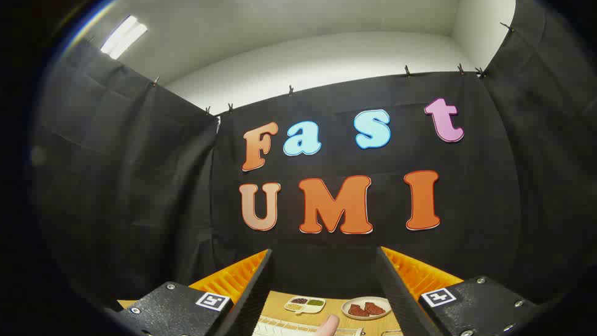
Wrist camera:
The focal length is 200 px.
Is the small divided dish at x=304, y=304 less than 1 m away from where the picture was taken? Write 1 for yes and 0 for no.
1
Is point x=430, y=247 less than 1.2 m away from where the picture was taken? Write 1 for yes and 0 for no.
1
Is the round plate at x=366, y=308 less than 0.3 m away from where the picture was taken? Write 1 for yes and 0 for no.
0
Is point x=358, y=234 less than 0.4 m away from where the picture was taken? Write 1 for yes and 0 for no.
0
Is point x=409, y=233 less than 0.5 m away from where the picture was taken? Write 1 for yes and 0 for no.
0
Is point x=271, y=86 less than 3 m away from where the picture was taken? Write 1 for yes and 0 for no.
1
